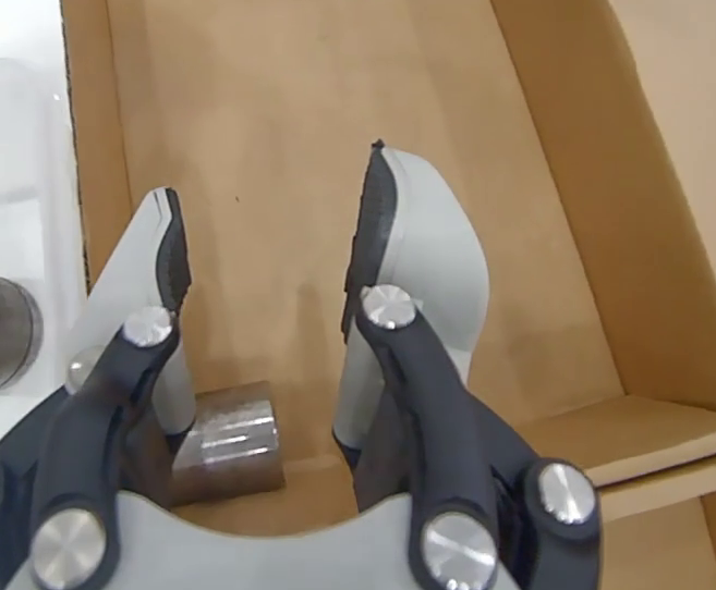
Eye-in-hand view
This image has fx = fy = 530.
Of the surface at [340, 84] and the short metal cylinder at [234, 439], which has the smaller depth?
The short metal cylinder at [234, 439].

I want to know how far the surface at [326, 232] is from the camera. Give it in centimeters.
23.7 cm.

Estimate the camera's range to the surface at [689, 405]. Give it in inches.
8.4 in.

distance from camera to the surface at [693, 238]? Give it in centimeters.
19.1 cm.

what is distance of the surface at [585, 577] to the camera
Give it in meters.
0.072 m.

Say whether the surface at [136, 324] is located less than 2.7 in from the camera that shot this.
No.

